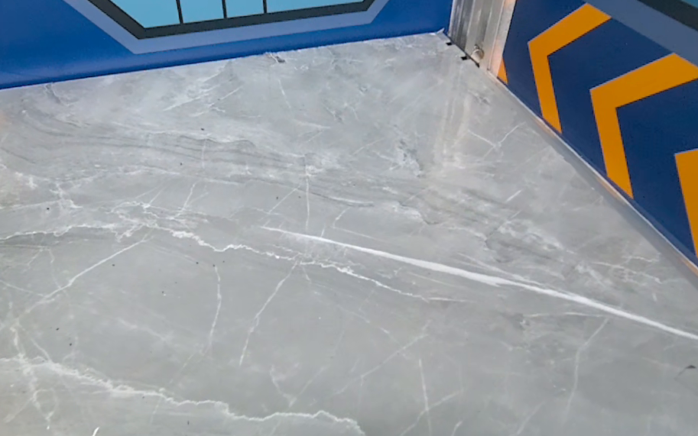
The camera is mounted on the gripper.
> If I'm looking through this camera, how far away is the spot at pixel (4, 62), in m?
It's 0.401m away.
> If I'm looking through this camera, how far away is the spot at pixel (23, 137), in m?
It's 0.327m away.
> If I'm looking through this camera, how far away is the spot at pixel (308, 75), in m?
It's 0.400m away.
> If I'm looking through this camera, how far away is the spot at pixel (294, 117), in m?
It's 0.356m away.
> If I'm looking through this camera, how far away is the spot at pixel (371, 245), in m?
It's 0.268m away.
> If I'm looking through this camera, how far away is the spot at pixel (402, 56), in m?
It's 0.427m away.
